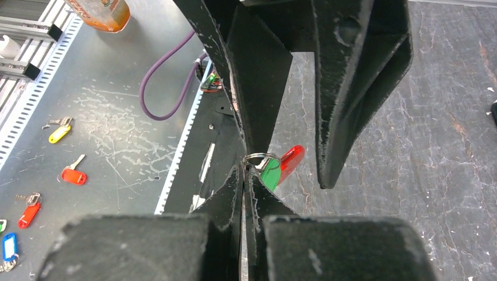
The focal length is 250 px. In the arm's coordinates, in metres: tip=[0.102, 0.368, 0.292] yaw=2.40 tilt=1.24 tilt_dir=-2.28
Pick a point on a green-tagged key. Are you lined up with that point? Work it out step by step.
Green-tagged key: at (271, 172)
Spot straight below the gripper: (262, 210)
Gap right in the image ~ 0.016 m
Gap up in the image ~ 0.003 m
Image right, in the arm's axes = (cos(yaw), sin(yaw)) = (cos(2.40), sin(2.40)) = (-0.737, 0.675)
Image up, in the arm's axes = (-sin(yaw), cos(yaw)) = (-0.675, -0.737)
Move = gap right * image right + gap up * image up = 0.016 * (-0.737, 0.675) + 0.003 * (-0.675, -0.737) = (-0.014, 0.009) m
New position = tip + move = (0.102, 0.368) + (-0.014, 0.009) = (0.088, 0.377) m
Distance to move = sqrt((-0.014)**2 + 0.009**2) = 0.017 m
Lined up (within 0.02 m)? 0.017 < 0.02, so yes
